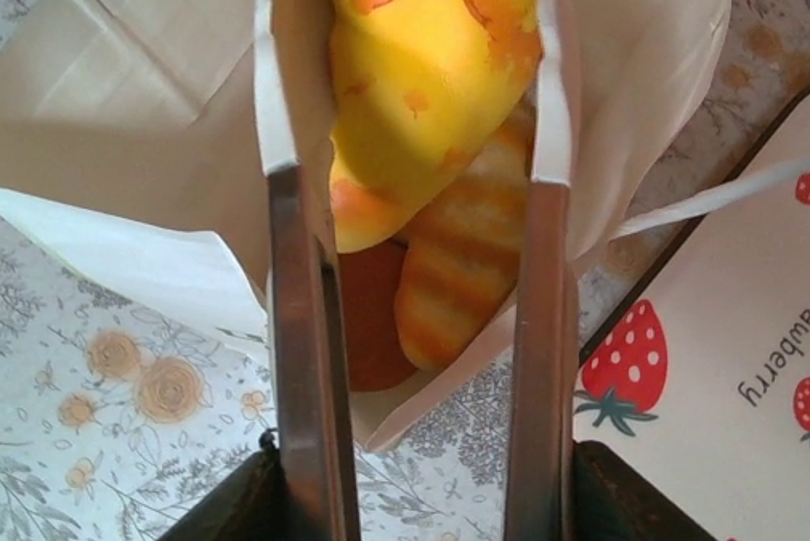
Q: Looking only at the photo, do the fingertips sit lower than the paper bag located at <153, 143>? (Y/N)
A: Y.
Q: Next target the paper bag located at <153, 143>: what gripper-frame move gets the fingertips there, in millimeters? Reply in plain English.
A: 79 millimeters left, 22 millimeters up and 107 millimeters forward, gripper frame.
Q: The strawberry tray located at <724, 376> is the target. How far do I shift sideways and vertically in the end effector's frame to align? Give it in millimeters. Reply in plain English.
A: In the gripper's own frame, pointing the fingers straight at the strawberry tray located at <724, 376> calls for a shift of 197 millimeters right and 173 millimeters down.
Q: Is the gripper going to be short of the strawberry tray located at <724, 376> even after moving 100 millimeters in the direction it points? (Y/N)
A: Y
